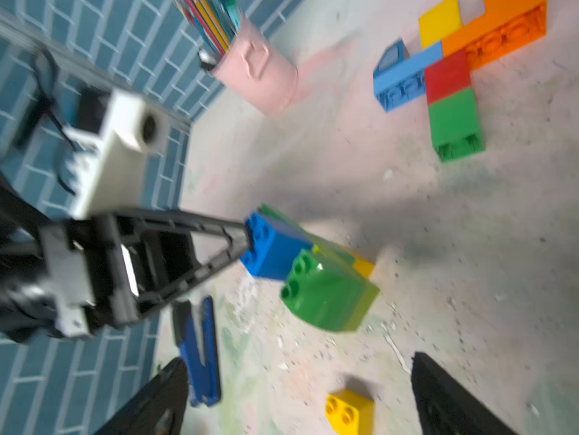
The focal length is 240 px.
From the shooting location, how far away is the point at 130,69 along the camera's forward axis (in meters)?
0.697

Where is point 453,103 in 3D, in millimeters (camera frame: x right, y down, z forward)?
(134, -86, 199)

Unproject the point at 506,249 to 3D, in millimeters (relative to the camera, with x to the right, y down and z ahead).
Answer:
(158, 22, 175)

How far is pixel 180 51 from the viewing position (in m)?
0.644

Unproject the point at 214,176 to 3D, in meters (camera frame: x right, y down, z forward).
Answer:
(-0.173, -0.088, 0.575)

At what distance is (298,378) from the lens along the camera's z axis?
26.9cm

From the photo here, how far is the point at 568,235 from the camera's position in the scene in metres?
0.156

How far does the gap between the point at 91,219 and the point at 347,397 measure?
0.755ft

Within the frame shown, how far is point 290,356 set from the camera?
28.5 centimetres

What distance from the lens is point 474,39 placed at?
20.2 cm

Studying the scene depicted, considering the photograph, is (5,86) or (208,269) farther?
(5,86)

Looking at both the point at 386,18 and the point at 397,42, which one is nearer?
the point at 397,42

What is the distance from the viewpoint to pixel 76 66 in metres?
0.673

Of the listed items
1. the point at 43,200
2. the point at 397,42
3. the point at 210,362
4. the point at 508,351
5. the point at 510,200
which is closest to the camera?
the point at 508,351

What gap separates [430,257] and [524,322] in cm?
6.9

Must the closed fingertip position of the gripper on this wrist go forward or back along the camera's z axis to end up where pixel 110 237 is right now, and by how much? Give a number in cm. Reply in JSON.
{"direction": "forward", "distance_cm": 4.9}

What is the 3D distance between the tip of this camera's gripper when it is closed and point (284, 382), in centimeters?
22.7

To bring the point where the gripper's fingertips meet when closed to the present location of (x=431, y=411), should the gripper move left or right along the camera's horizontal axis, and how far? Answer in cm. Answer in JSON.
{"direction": "right", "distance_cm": 4.5}

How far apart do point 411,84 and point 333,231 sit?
0.537 feet

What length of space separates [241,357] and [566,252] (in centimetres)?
35.2

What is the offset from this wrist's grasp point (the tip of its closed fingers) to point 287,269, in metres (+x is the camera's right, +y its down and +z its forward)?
(-0.003, -0.021, 0.069)

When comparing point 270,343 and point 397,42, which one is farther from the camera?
point 270,343

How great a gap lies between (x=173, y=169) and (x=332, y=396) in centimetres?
75.9

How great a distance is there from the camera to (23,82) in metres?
0.598

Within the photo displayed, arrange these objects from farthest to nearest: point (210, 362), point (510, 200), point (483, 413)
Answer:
point (210, 362), point (510, 200), point (483, 413)

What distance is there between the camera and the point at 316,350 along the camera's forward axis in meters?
0.263
